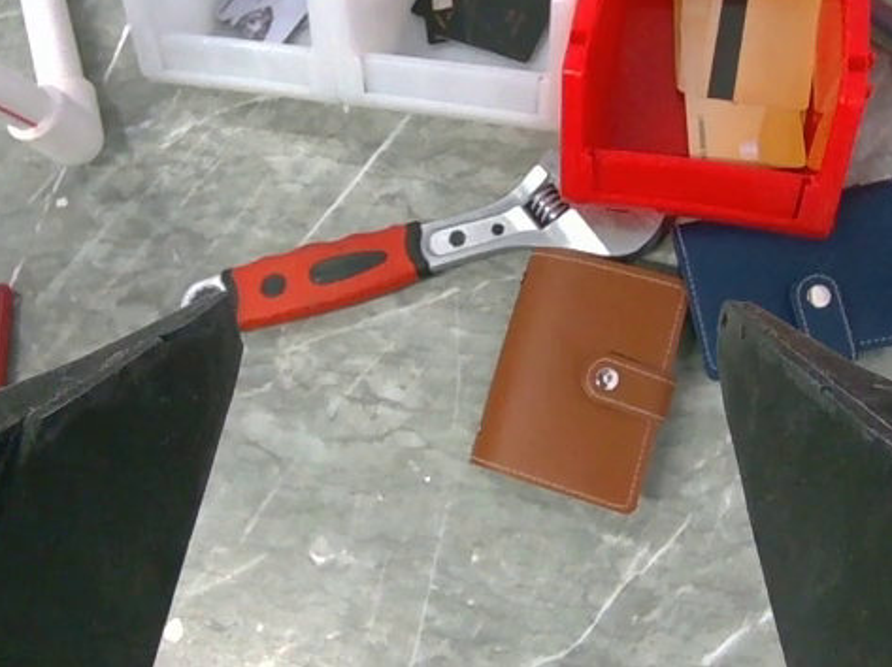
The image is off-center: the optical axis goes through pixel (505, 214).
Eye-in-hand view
Roughly where is the brown leather snap wallet relative to the camera, in centimetres? Use x right, y down, z forward for the axes and give x, y, z.
(3.3, 7.2, 35.8)
